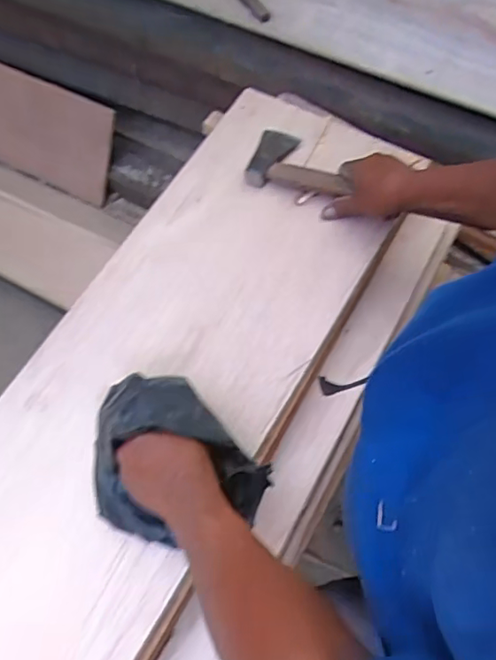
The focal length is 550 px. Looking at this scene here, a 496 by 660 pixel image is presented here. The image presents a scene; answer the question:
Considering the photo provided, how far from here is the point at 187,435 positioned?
54.1cm

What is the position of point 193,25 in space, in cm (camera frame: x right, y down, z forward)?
(-13.0, -73.3, 127.4)

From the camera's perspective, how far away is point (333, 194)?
718mm

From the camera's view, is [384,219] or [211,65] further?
[211,65]

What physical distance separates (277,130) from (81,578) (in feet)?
2.040

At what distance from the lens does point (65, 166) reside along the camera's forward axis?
5.498ft

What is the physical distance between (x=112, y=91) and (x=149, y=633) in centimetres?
147.9

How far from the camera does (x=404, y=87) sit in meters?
1.107

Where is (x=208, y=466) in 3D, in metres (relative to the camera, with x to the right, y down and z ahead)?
(-0.035, 0.122, 0.503)

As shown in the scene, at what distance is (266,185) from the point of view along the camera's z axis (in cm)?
74.8

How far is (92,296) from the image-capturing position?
0.737 metres

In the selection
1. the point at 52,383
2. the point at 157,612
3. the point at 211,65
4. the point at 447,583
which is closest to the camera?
the point at 447,583

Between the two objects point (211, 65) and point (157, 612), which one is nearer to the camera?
point (157, 612)

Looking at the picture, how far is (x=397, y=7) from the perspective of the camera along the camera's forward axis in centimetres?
113.8

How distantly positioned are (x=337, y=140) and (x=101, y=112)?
102.1cm

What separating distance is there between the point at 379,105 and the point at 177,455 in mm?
903

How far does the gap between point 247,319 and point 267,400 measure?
104 millimetres

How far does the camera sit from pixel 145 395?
1.840 ft

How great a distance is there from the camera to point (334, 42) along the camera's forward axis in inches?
43.50

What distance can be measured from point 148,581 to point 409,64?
1.057 metres

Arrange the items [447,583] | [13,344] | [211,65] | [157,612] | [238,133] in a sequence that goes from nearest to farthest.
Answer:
[447,583] < [157,612] < [238,133] < [211,65] < [13,344]

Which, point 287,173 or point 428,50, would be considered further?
point 428,50

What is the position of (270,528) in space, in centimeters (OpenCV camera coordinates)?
(2.8, 23.4, 66.6)
